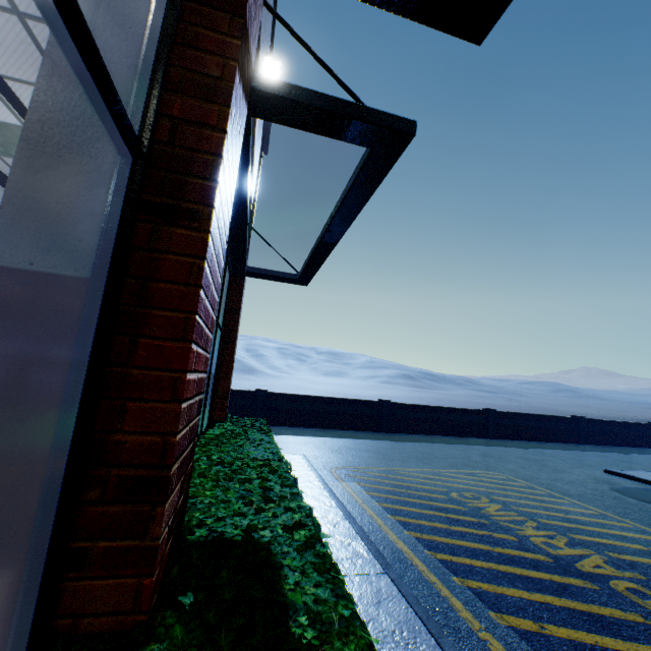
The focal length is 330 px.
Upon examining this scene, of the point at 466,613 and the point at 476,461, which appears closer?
the point at 466,613

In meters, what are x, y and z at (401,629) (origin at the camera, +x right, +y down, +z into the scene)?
(0.63, 2.51, 2.69)

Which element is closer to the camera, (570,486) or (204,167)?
(204,167)

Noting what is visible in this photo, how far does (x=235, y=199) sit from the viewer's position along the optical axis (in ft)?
12.0

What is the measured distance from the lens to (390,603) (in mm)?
2992

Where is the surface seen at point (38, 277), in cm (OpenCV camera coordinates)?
(-101, -17, 114)

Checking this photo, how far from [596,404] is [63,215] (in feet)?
205

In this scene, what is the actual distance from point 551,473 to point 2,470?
12.5m

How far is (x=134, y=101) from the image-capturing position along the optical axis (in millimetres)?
1265

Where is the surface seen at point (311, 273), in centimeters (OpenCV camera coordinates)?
(-25, -94, 585)

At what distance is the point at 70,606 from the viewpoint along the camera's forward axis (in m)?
1.03

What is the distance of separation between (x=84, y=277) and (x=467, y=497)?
7.69 meters

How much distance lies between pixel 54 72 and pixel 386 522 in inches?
234

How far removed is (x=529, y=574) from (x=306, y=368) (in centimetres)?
5912

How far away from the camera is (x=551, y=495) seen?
743 cm

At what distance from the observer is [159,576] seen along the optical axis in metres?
1.19

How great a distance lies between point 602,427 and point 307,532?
24012mm

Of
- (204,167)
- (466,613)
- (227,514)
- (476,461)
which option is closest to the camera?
(204,167)

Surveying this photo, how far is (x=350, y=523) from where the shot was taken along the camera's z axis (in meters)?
4.66

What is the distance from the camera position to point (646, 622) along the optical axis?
10.7 feet

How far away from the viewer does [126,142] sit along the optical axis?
1146 millimetres

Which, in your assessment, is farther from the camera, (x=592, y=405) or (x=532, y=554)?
(x=592, y=405)

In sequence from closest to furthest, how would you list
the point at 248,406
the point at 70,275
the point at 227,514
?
1. the point at 70,275
2. the point at 227,514
3. the point at 248,406
